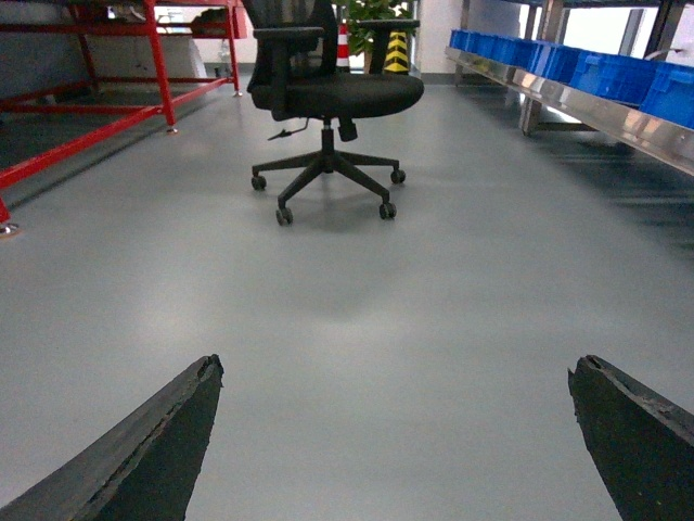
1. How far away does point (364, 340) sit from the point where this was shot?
100.8 centimeters
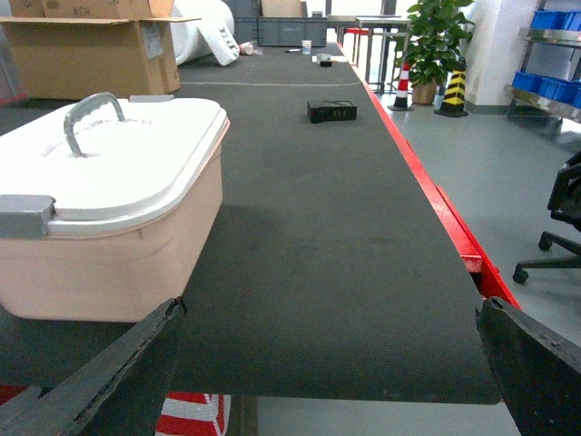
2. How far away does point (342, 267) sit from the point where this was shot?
47.3 centimeters
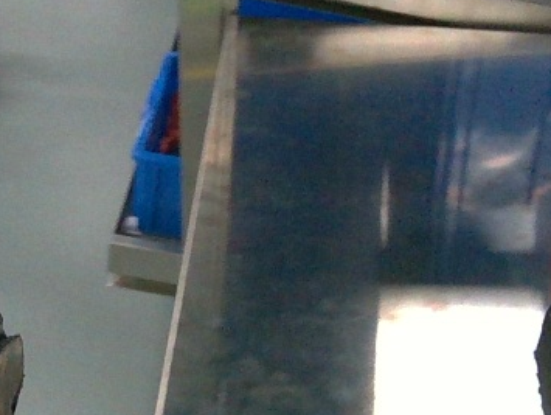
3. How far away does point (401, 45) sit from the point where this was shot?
64.9 centimeters
